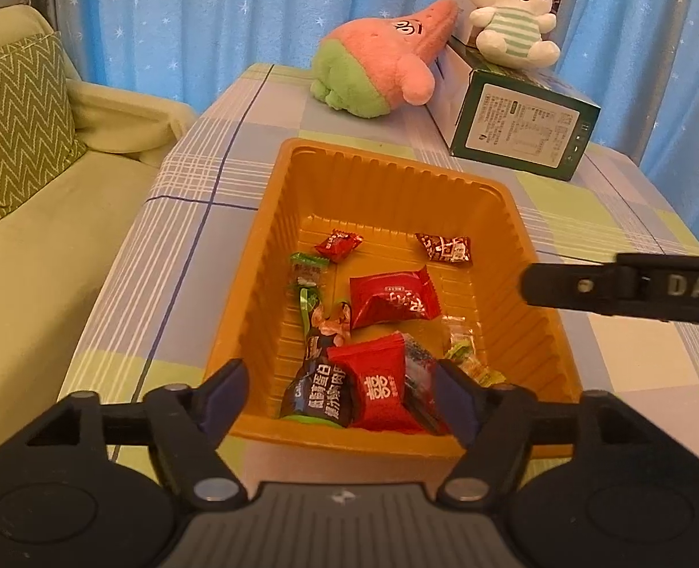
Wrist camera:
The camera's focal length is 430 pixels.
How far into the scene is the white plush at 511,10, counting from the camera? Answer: approximately 44.4 cm
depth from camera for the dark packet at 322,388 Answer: approximately 26.1 cm
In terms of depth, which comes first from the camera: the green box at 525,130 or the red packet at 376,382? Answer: the red packet
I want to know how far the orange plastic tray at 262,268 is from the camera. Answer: approximately 25.8 cm
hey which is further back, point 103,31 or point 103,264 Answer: point 103,31
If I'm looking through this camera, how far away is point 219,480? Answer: approximately 6.3 cm
